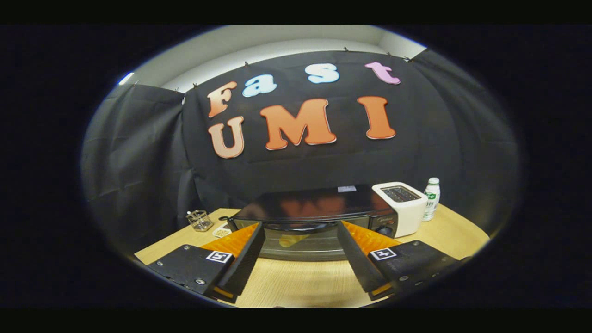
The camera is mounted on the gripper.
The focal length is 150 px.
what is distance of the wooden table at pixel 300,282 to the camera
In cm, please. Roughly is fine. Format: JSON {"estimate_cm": 27}
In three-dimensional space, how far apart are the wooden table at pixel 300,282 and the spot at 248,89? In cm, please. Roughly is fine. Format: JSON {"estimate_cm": 107}
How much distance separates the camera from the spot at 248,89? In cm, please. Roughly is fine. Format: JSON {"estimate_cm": 76}
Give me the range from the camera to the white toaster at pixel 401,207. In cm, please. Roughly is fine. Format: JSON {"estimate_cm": 32}
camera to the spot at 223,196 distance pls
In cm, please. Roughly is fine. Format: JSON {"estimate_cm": 100}
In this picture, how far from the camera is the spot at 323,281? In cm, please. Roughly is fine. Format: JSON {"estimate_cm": 26}
